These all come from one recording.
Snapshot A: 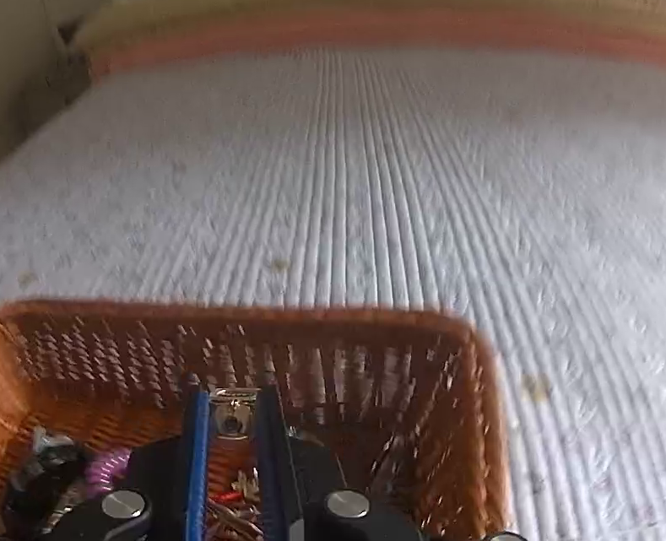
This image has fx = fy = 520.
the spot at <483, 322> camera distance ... 34 centimetres
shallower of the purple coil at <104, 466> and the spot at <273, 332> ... the purple coil at <104, 466>
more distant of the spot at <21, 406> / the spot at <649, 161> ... the spot at <649, 161>
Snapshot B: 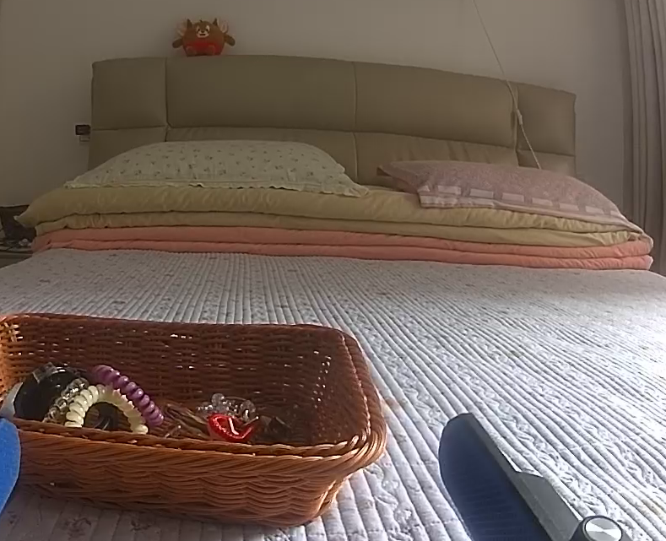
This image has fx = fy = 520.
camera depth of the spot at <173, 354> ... 38 centimetres
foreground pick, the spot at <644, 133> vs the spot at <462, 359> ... the spot at <462, 359>
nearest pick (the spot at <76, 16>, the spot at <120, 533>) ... the spot at <120, 533>
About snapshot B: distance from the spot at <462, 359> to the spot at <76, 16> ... 202 centimetres
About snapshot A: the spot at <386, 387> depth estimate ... 26 centimetres
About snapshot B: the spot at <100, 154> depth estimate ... 171 centimetres
